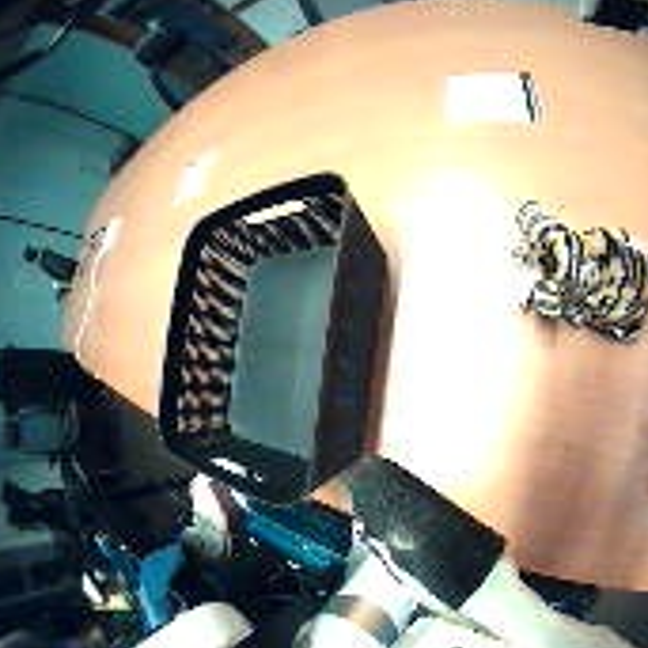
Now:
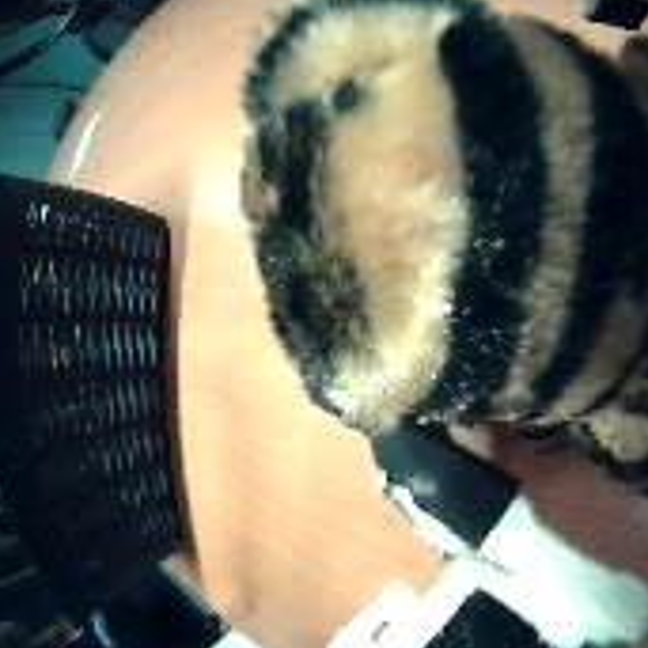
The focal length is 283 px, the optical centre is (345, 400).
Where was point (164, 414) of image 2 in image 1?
[373, 353]
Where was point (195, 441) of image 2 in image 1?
[405, 363]
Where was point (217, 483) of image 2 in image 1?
[422, 384]
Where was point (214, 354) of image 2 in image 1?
[430, 312]
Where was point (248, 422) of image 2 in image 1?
[454, 341]
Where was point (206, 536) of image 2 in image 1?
[396, 434]
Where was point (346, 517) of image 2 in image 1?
[511, 375]
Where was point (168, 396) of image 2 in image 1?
[380, 341]
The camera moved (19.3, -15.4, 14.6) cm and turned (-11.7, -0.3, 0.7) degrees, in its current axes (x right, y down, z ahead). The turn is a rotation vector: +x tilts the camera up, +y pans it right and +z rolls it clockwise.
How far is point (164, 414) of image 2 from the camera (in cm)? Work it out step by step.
Match in image 1: (373, 353)
Lens distortion: too large to triangulate
Estimated depth: about 21.7 cm
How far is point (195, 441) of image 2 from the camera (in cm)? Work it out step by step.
Match in image 1: (405, 363)
Lens distortion: too large to triangulate
Estimated depth: about 20.0 cm
